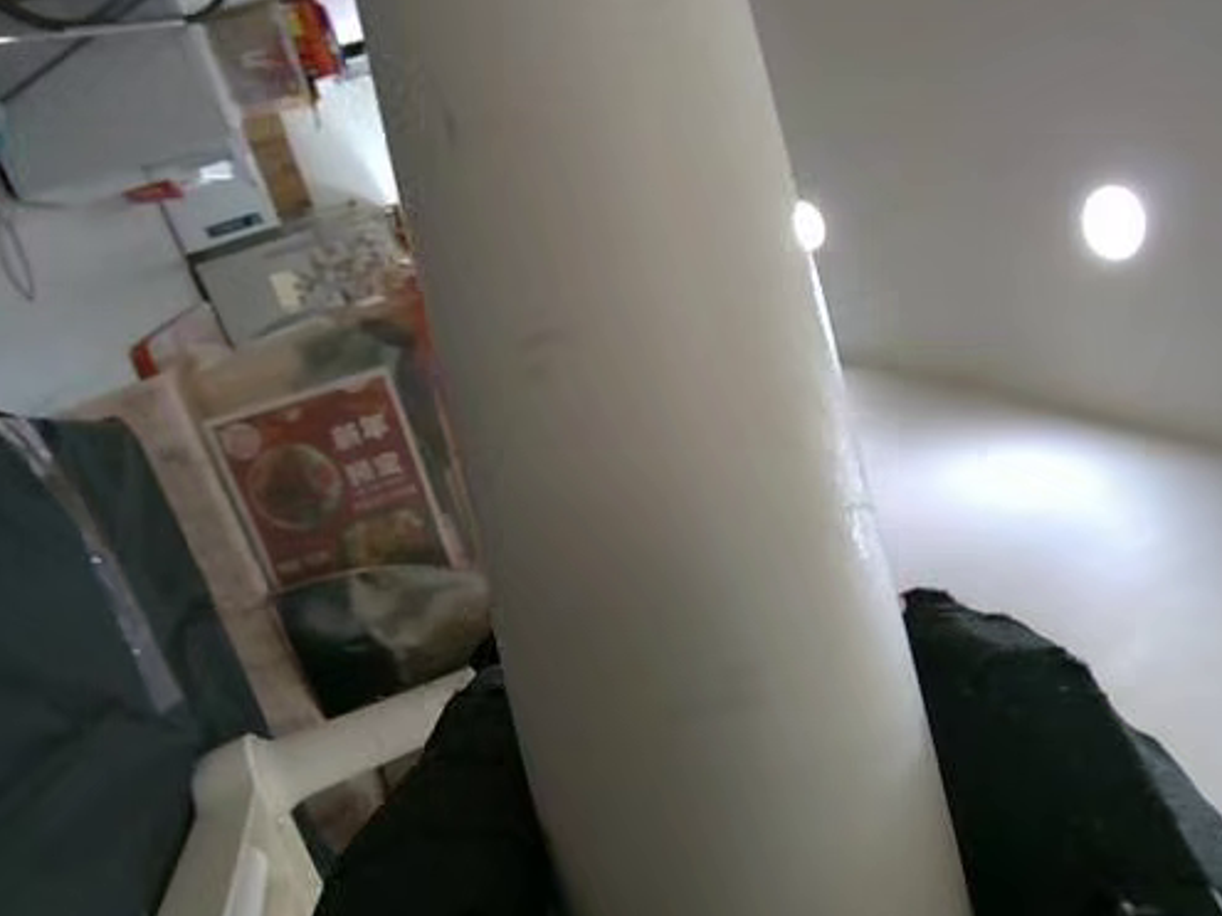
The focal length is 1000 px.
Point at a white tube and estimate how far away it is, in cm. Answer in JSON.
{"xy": [736, 778], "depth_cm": 6.2}
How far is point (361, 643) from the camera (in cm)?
106.3
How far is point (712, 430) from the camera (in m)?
0.063
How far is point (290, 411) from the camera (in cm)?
100.6
